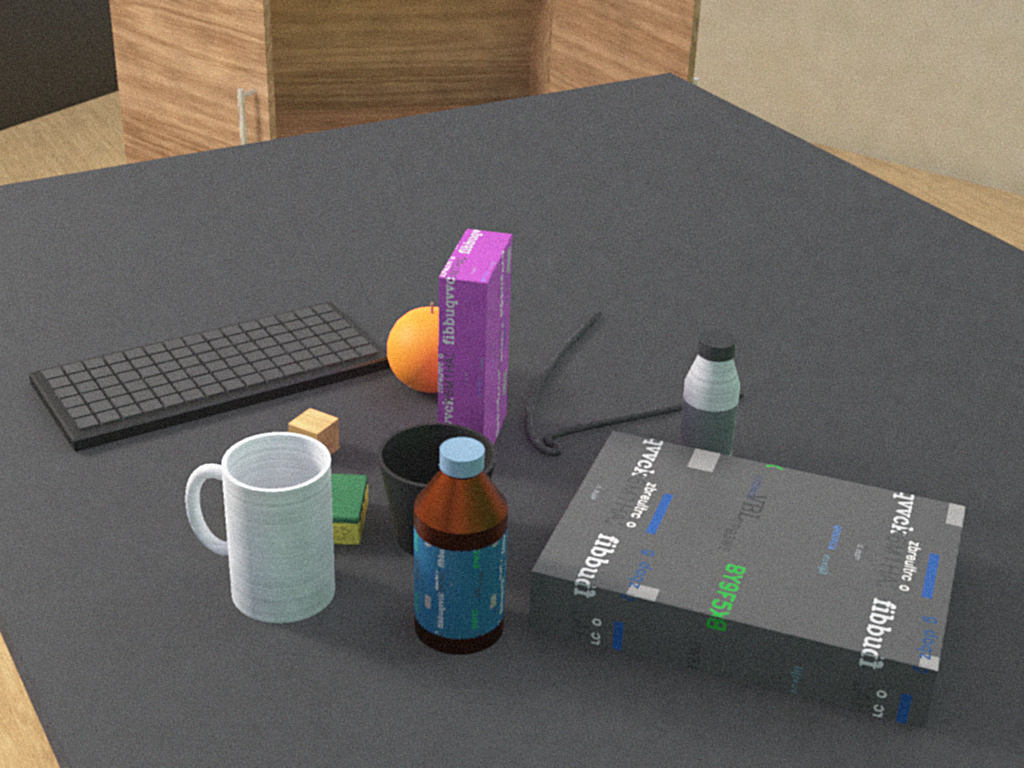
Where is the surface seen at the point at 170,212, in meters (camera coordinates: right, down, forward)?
(-0.387, -0.194, 1.690)

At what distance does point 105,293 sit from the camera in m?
1.512

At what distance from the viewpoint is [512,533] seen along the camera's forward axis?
1.178 m

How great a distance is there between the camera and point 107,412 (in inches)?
50.52

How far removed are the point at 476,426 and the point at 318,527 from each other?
219 mm

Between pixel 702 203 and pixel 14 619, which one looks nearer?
pixel 14 619

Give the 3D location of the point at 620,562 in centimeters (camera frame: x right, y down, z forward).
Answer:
(7.7, 12.7, 106.4)

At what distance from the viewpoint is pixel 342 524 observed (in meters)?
1.148

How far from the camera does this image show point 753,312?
1.522 meters

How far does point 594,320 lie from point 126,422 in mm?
473

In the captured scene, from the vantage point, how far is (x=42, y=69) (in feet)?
14.049

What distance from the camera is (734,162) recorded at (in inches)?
73.88

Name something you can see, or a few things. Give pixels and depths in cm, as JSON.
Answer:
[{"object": "box", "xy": [475, 332], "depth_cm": 118.7}]

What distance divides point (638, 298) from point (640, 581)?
0.546 m

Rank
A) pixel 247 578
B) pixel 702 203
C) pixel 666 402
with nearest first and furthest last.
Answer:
pixel 247 578, pixel 666 402, pixel 702 203

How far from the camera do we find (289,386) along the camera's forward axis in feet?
4.409

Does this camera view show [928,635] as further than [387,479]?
No

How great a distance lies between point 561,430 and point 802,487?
23.7 cm
